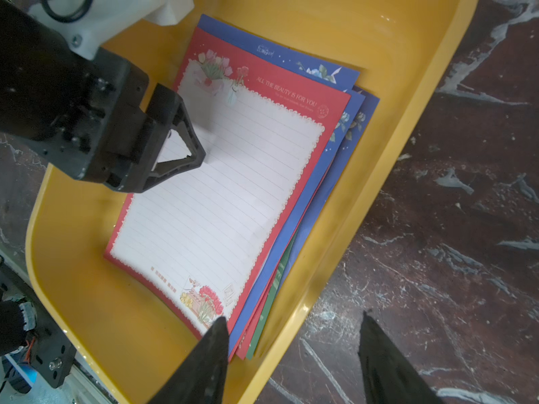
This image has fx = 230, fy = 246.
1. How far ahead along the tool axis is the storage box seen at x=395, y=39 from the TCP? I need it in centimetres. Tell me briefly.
About 15cm, forward only.
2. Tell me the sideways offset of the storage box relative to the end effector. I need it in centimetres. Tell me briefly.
Best guess: 8cm right.
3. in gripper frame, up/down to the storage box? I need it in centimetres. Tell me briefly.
Shift 11cm up to line up.
